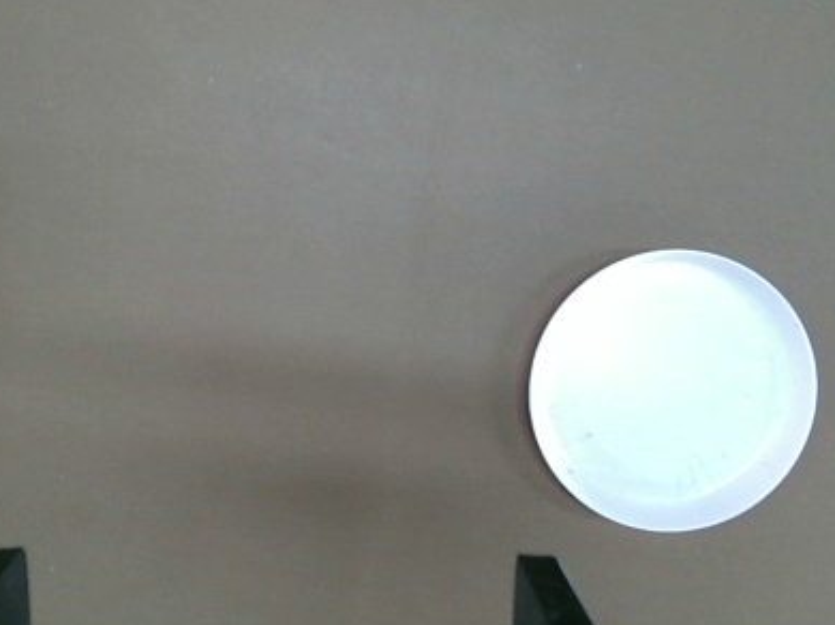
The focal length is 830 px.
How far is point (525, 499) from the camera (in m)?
0.558
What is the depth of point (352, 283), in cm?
55.0
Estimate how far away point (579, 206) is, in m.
0.543
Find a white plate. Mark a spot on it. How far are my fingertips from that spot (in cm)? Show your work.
Where the fingertips would meet: at (278, 574), depth ≈ 16.4 cm
White plate: at (673, 392), depth ≈ 54.8 cm
Ahead = object depth − fingertip depth = 54.8 − 16.4 = 38.4 cm
Right of the fingertips ≈ 23.7 cm
Down from the fingertips ≈ 2.0 cm
Distance = √(ahead² + right² + down²) = √(38.4² + 23.7² + 2.0²) = 45.2 cm
